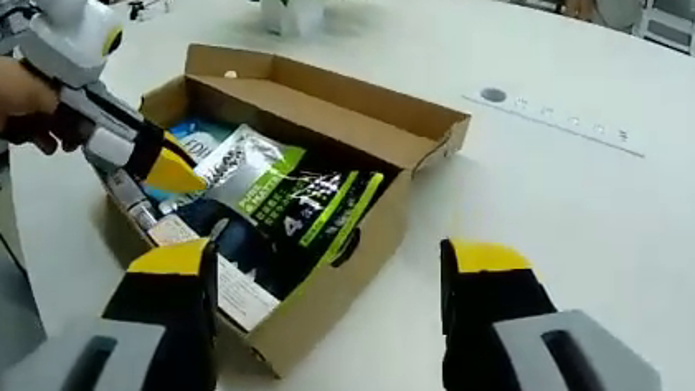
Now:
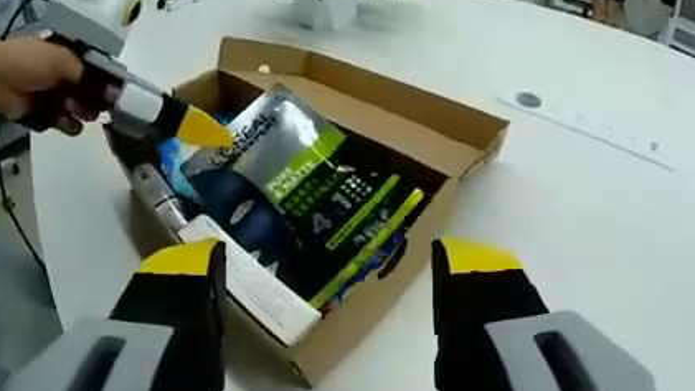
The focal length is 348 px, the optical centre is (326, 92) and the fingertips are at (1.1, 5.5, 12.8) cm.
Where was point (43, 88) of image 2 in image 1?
[22, 114]
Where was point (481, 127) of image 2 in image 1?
[438, 121]
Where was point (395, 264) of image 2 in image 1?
[350, 254]
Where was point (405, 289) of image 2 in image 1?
[370, 281]
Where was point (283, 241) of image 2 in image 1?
[257, 249]
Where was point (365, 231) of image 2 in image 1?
[332, 227]
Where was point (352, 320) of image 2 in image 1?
[313, 309]
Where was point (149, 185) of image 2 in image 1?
[122, 189]
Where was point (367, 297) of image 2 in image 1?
[324, 286]
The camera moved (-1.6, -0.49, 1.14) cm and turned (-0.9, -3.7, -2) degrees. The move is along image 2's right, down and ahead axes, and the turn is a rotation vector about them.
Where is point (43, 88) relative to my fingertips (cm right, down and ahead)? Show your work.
Same point in image 1: (22, 114)
Lens distortion: too large to triangulate
Estimated depth: about 18.8 cm
Right of the camera: about -20.2 cm
Down from the camera: about -0.3 cm
Offset = (right, down, depth) - fingertips = (-20.2, -0.3, 18.8) - (1.1, 5.5, 12.8) = (-21.3, -5.8, 6.0) cm
Between the fingers? no
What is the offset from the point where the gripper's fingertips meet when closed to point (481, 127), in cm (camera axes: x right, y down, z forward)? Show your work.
Same point in image 1: (438, 121)
Lens distortion: too large to triangulate
Estimated depth: about 34.6 cm
Right of the camera: about 16.6 cm
Down from the camera: about 3.9 cm
Offset = (right, down, depth) - fingertips = (16.6, 3.9, 34.6) - (1.1, 5.5, 12.8) = (15.5, -1.6, 21.8) cm
Between the fingers? no
